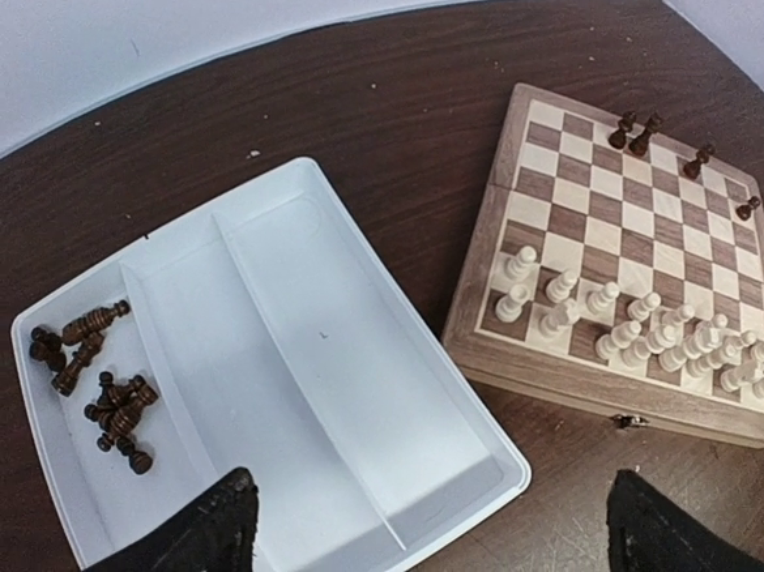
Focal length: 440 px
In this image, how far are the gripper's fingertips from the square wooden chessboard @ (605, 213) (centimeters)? 29.5 cm
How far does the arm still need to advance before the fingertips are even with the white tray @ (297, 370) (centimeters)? 16.0 cm
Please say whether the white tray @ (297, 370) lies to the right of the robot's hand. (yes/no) No
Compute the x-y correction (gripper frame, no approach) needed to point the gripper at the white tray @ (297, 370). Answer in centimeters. Left: 9.0 cm / down: 8.6 cm
